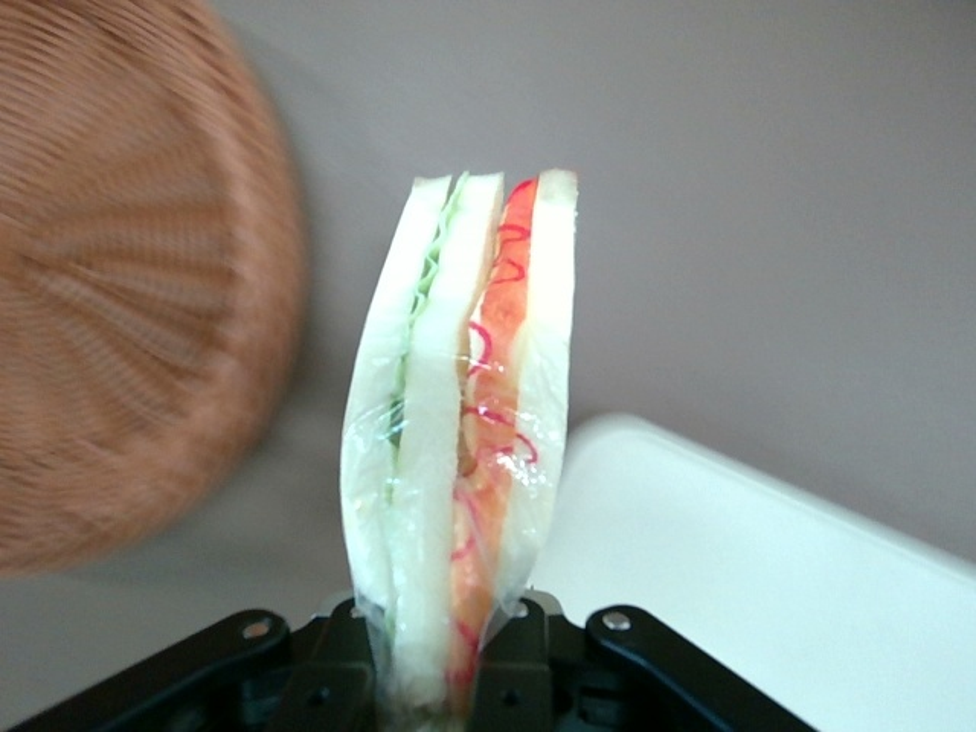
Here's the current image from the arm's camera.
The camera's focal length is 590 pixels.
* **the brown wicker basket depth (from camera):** 11.2 in
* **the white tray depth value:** 14.4 in
